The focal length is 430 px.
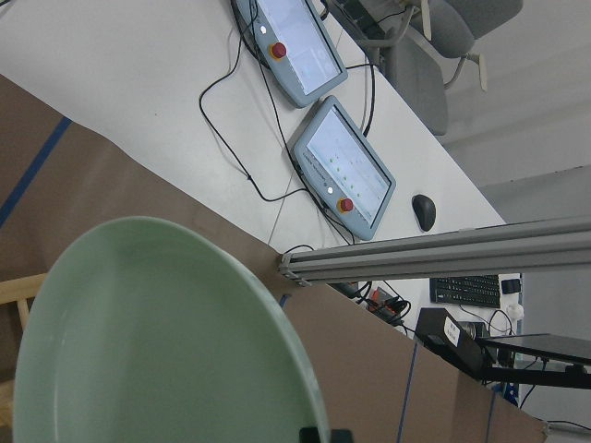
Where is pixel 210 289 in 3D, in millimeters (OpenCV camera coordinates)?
(-43, 33, 217)

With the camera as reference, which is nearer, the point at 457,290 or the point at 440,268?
the point at 440,268

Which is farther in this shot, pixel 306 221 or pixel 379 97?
pixel 379 97

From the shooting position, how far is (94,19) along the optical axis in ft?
2.159

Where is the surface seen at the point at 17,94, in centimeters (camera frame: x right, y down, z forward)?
(-31.1, -14.5, 47.7)

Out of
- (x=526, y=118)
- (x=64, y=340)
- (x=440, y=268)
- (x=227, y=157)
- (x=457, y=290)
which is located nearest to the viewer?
(x=64, y=340)

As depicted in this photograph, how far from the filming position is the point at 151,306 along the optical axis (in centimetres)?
22.3

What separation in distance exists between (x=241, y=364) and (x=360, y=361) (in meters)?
0.648

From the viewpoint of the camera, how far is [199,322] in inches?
8.58

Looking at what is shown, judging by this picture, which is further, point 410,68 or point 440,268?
point 410,68

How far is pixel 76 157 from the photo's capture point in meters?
0.512

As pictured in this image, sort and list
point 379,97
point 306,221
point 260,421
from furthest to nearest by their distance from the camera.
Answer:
1. point 379,97
2. point 306,221
3. point 260,421

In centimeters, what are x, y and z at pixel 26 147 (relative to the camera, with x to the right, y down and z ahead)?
(-30.0, -8.6, 47.7)

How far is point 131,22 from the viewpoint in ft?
2.298

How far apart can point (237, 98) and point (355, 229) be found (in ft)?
1.257

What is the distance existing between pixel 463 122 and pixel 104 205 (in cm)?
246.5

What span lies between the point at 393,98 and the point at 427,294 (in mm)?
566

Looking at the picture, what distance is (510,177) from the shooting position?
7.954 ft

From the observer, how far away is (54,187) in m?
0.491

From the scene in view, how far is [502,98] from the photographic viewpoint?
7.924 feet

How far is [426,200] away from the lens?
120.6 cm

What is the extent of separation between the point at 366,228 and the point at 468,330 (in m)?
0.504

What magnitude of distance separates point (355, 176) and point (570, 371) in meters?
0.811
